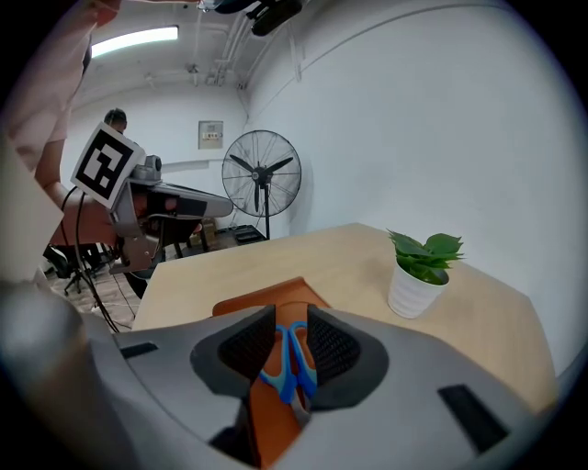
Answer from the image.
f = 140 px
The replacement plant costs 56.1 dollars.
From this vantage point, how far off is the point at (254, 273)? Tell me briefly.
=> Close to 0.342 m.
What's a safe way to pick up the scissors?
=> Keep them closed and grip the handles.
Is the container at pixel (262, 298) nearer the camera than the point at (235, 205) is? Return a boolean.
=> True
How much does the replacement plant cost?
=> 56.1 dollars
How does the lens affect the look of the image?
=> It gives a wide, distorted view with dark, rounded corners.
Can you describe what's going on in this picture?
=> A gripper is reaching over a light wooden table, with a pair of scissors and an orange-brown object between its jaws or just beyond them. A leafy green plant stands on the table, and a black fan on a stand is in the background by a pale wall. On the left, someone's arm is near another device that has a black and white square marker on it.
